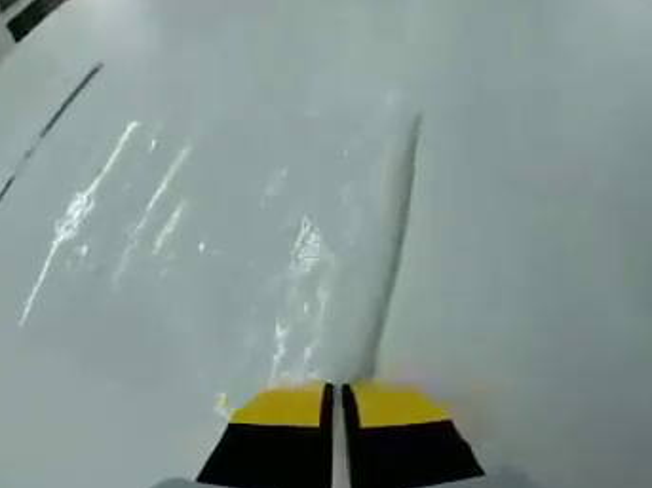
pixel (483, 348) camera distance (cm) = 13
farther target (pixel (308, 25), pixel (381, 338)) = pixel (308, 25)
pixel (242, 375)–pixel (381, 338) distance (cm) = 6
